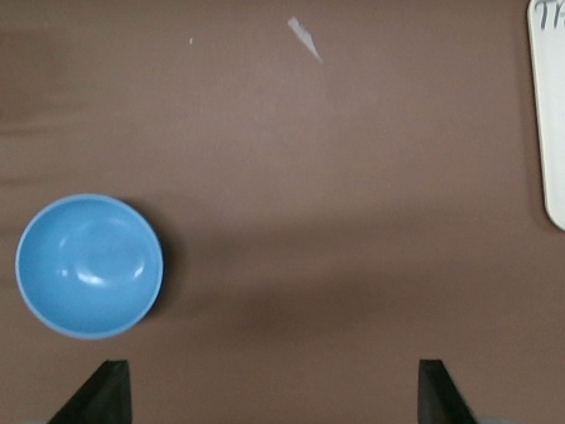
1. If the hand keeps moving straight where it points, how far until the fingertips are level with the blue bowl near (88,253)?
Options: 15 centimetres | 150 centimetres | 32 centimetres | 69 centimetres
32 centimetres
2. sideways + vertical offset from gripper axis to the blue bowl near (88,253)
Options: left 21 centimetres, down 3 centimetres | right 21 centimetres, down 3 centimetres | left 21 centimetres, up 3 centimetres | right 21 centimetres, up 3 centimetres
left 21 centimetres, down 3 centimetres
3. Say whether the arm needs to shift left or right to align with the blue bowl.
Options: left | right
left
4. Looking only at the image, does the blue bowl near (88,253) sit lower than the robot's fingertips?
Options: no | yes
no
